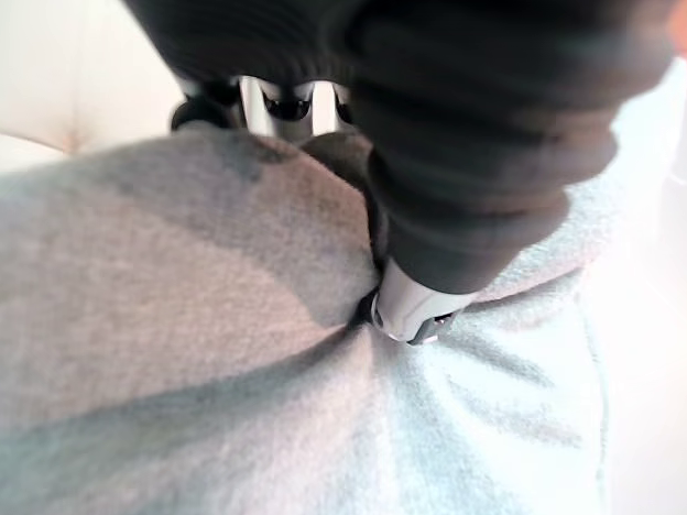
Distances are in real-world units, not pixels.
Input: What is the Euclidean distance between the spot at x=119, y=309 and the spot at x=546, y=452?
Output: Approx. 13.7 centimetres
Input: What is the Euclidean distance between the spot at x=597, y=78 and the spot at x=634, y=173?
Output: Approx. 10.5 centimetres
Input: What is the Euclidean distance between the spot at x=511, y=314 and the spot at x=345, y=307?
Output: Approx. 6.2 centimetres
Input: Judging by depth only, is the spot at x=634, y=173 nearer to the viewer than the spot at x=119, y=309? (Y/N)
Output: N
